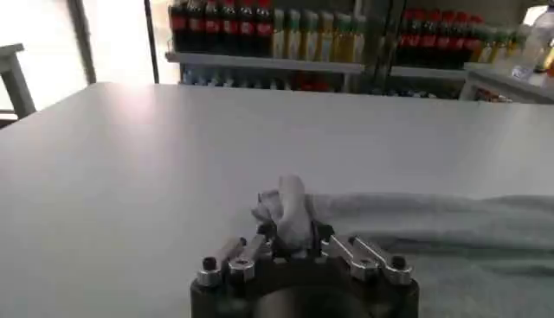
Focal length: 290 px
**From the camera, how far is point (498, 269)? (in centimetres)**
Depth: 20 cm.

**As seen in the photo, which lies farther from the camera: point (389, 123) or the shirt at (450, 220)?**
The farther one is point (389, 123).

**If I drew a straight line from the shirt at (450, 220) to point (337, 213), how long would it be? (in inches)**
4 in or so.

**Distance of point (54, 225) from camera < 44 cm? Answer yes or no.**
yes

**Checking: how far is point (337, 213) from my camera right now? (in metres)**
Around 0.24 m.

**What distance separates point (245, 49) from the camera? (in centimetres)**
It's 126 cm away.

